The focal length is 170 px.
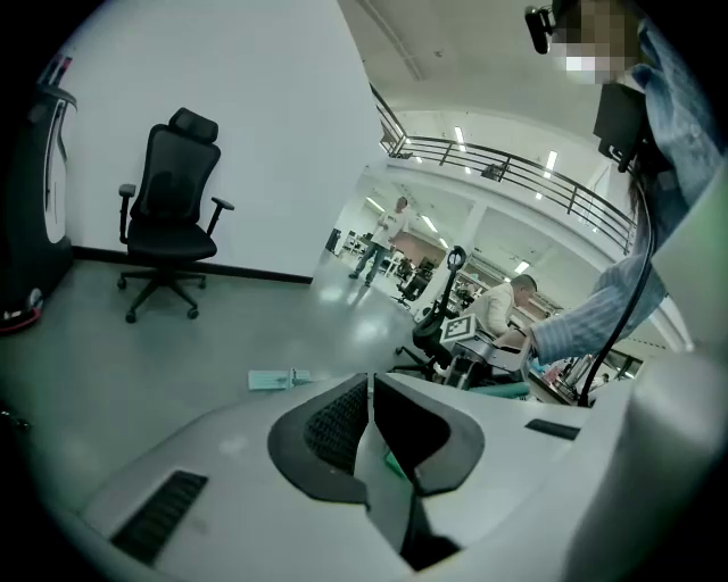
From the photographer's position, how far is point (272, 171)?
1178 mm

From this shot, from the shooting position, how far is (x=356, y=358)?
1.398 m

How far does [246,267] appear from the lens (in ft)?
4.902

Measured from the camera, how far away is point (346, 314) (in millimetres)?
2051

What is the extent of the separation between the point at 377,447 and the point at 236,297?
1484 mm

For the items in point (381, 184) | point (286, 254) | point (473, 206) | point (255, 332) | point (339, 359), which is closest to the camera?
point (255, 332)

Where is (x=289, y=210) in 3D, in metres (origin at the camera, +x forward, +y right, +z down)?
(1.500, -0.758, -0.777)

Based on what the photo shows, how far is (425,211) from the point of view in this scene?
494.2cm

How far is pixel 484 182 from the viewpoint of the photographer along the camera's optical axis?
248.1 cm

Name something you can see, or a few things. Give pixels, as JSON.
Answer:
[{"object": "black office chair", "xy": [171, 215]}]

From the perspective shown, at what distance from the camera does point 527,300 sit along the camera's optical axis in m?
1.055

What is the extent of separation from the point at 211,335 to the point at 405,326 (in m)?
2.433

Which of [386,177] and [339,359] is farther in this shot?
[386,177]

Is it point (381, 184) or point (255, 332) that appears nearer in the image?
point (255, 332)

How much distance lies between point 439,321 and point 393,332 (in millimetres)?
1053

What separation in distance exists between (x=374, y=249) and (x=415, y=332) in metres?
2.365

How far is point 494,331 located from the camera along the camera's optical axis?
3.330 feet

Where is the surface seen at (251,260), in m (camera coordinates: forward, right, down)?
(1.501, -1.141, -0.295)
